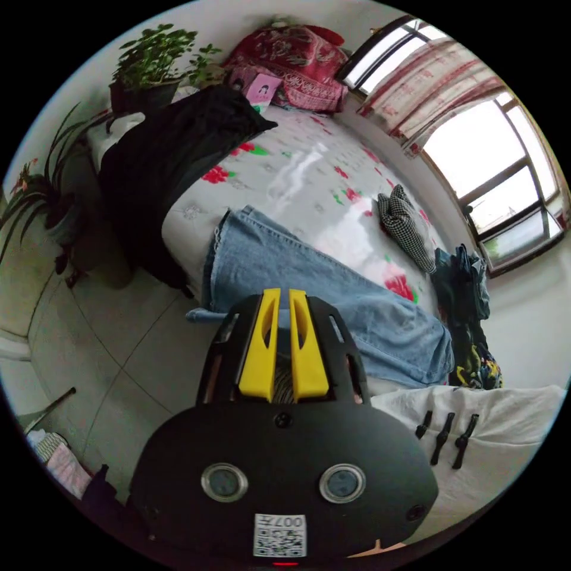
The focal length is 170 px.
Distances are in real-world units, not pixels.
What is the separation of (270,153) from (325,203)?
8.45 inches

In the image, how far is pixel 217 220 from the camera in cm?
24.8

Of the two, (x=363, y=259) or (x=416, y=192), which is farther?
(x=416, y=192)

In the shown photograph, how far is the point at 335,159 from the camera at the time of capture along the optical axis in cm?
55.1

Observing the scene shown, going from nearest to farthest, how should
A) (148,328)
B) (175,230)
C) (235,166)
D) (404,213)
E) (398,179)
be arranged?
(175,230) → (235,166) → (404,213) → (148,328) → (398,179)

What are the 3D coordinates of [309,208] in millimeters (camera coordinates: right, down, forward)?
(52, -195, 362)

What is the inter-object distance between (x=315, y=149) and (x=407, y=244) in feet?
1.65

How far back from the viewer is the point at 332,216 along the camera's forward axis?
391 millimetres

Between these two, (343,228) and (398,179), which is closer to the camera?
(343,228)

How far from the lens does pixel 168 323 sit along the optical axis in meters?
0.78

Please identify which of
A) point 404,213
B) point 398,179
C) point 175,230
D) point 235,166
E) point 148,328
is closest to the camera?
point 175,230

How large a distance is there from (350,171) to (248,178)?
51.7 centimetres

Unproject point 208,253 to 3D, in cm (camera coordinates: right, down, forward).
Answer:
(-11.7, -5.6, 22.8)

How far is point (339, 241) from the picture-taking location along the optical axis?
0.37 m

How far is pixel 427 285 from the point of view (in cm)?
57.7

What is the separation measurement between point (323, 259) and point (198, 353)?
0.85m

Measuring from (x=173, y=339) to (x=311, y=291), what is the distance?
867 mm

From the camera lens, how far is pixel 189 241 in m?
0.22

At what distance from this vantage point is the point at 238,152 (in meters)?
0.32

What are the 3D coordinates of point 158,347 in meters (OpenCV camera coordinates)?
(-0.695, 0.301, 0.710)

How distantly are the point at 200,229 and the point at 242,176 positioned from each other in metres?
0.17

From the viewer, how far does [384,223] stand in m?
0.51

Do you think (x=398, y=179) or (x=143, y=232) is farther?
(x=398, y=179)
